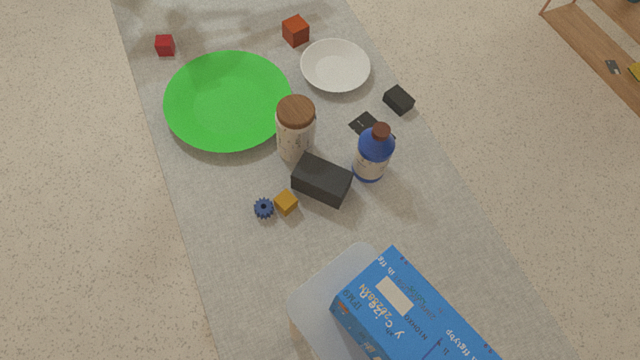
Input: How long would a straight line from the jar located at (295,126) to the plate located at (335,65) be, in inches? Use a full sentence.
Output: The real-world distance between the jar located at (295,126) and the plate located at (335,65) is approximately 11.0 inches.
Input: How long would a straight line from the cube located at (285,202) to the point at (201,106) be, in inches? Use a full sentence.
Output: The real-world distance between the cube located at (285,202) and the point at (201,106) is approximately 11.0 inches.
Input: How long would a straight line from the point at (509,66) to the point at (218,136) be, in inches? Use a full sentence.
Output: The real-world distance between the point at (509,66) and the point at (218,136) is approximately 64.7 inches.
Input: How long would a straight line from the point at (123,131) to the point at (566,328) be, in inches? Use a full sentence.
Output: The real-world distance between the point at (123,131) and the point at (566,328) is approximately 71.4 inches.
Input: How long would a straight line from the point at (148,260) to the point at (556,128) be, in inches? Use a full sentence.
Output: The real-world distance between the point at (148,260) and the point at (556,128) is approximately 69.2 inches.
